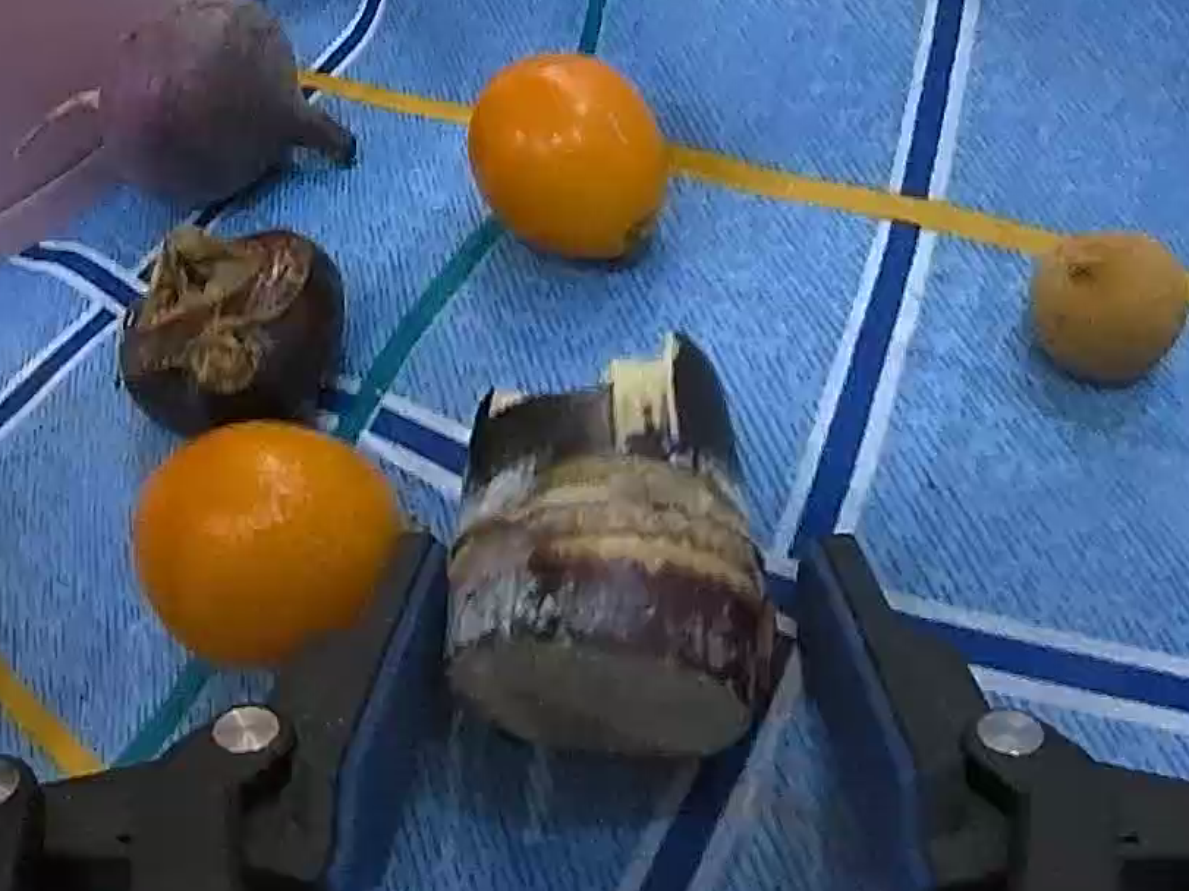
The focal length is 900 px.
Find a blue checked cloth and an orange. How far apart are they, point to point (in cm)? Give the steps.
Blue checked cloth: pixel (1050, 21), depth ≈ 16.8 cm
Orange: pixel (566, 153), depth ≈ 15.6 cm
Gap across the image ≈ 10.6 cm
Depth gap = 16.8 - 15.6 = 1.2 cm
Distance = √(gap across the image² + depth gap²) = √(10.6² + 1.2²) = 10.7 cm
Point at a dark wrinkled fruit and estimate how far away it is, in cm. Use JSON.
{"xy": [236, 328], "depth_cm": 14.0}
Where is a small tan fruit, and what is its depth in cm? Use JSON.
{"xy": [1109, 307], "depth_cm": 12.7}
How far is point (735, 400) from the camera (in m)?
0.146
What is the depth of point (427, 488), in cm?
14.2
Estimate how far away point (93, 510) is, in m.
0.146
